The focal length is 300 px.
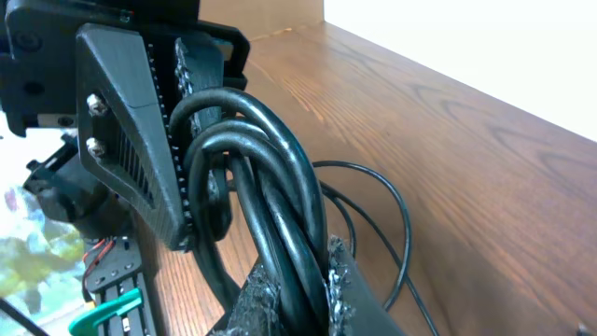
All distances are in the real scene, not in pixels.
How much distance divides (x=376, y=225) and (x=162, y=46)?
0.38 metres

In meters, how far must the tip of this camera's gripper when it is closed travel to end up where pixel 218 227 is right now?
0.03

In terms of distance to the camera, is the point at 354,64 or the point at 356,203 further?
the point at 354,64

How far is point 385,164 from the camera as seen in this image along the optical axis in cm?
52.4

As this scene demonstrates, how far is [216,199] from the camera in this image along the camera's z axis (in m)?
0.10

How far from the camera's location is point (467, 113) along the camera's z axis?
607mm

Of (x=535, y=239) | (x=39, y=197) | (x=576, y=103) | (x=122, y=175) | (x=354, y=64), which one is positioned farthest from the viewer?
(x=354, y=64)

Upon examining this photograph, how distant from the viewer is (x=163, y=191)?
9.0cm

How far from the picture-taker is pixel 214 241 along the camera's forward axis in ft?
0.33

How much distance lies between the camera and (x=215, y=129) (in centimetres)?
8.8

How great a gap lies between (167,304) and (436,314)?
326mm

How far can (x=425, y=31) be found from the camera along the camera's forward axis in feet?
2.39

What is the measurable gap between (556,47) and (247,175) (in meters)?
0.67

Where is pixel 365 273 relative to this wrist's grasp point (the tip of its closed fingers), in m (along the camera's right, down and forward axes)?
(0.089, 0.103, 0.292)

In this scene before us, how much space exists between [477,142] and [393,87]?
0.23m

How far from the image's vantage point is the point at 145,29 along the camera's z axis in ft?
0.38

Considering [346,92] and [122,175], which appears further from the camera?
[346,92]

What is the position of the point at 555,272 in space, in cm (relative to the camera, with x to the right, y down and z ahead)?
(31.7, 12.9, 36.7)

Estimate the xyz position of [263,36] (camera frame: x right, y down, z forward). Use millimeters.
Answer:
(-106, -425, 991)

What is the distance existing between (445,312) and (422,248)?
0.08m

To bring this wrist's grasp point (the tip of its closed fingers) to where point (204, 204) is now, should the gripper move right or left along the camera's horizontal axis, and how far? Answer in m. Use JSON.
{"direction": "left", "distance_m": 0.028}

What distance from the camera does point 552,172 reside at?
0.48 meters

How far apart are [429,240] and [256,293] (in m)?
0.40

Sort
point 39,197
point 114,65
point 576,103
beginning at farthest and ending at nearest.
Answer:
point 576,103
point 39,197
point 114,65

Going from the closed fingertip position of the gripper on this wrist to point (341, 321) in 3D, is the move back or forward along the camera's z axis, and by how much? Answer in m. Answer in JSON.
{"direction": "back", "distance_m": 0.040}

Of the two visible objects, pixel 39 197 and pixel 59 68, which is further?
pixel 39 197

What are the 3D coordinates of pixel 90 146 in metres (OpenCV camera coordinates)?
(-0.082, -0.008, 0.120)
